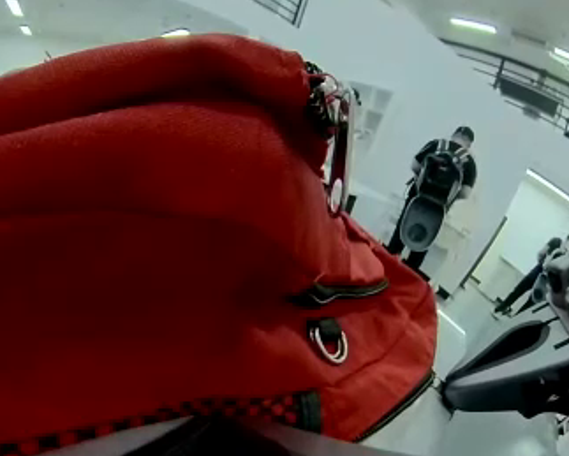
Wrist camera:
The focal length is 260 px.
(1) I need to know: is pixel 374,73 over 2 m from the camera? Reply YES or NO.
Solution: YES
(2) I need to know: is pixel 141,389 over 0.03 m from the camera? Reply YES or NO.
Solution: YES
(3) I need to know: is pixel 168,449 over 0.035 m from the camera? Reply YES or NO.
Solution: YES
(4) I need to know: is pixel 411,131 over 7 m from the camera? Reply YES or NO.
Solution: NO
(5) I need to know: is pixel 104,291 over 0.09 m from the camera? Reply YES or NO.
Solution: NO
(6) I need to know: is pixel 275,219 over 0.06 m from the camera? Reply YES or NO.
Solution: YES
